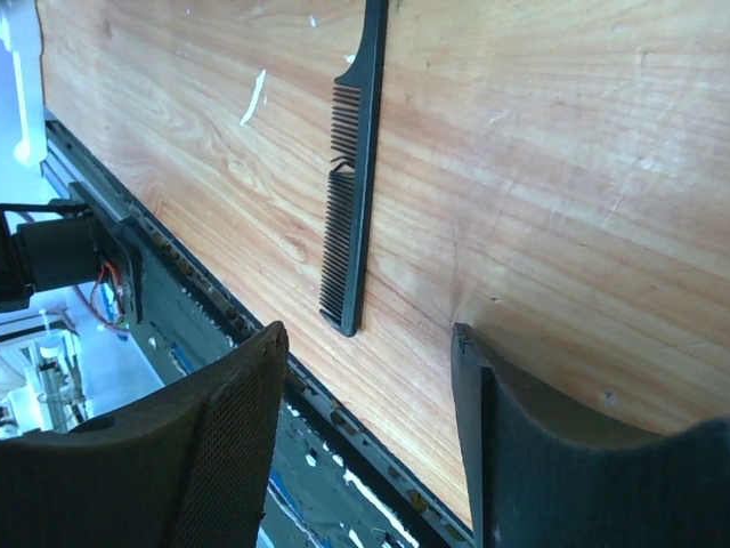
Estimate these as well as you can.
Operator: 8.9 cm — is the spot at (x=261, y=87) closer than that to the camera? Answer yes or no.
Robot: No
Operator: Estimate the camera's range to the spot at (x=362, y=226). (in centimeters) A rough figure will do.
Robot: Around 17 cm.
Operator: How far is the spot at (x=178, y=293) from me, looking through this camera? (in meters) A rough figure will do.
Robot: Maybe 0.36 m.
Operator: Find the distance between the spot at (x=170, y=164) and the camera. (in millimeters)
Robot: 314 mm from the camera.
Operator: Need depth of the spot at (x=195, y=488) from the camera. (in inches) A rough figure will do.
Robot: About 3 in.
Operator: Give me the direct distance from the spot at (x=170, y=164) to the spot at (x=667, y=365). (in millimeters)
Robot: About 295 mm, straight-line.
